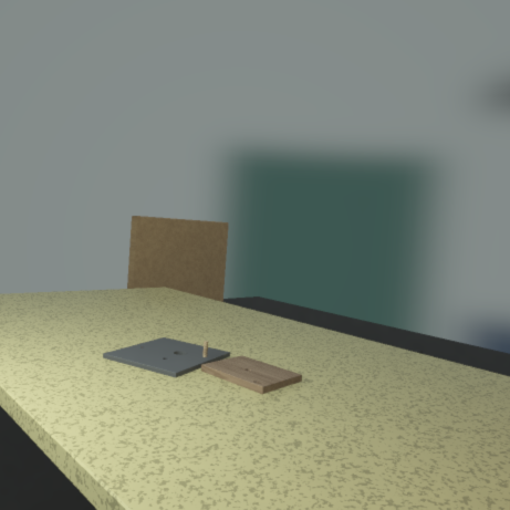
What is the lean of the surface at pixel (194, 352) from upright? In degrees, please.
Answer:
Roughly 90°.
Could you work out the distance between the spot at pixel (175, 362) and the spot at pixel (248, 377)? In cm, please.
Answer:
Roughly 14.1 centimetres.
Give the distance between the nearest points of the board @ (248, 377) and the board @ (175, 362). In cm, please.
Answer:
Roughly 1.0 centimetres.
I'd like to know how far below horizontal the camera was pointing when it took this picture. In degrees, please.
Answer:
Roughly 3°.
